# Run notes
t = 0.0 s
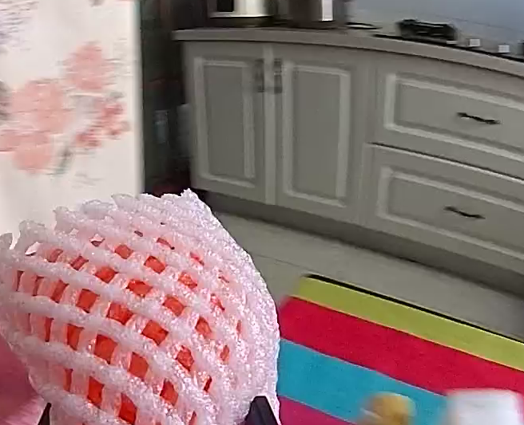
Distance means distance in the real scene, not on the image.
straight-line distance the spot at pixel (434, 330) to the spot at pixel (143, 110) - 1.88 m.
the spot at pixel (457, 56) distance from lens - 1.44 m.
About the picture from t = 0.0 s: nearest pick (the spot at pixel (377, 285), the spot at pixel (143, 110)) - The spot at pixel (377, 285).
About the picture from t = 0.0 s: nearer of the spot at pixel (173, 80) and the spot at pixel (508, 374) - The spot at pixel (508, 374).
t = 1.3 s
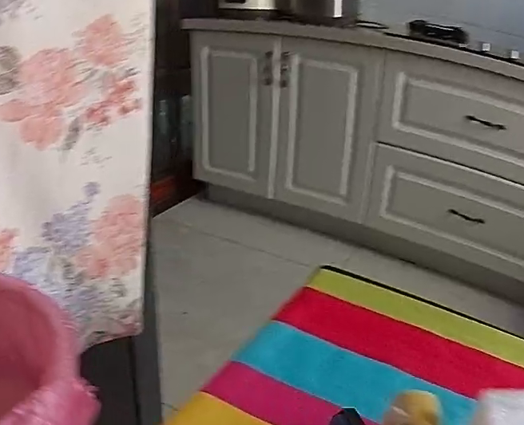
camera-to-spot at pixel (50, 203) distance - 0.52 m.
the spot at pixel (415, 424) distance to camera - 0.28 m.
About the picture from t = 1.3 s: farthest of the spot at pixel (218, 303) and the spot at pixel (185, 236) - The spot at pixel (185, 236).
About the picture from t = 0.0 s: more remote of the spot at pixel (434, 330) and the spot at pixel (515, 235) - The spot at pixel (515, 235).
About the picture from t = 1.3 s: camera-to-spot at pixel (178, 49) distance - 2.17 m.
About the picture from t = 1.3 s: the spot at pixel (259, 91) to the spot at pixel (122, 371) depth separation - 1.09 m.
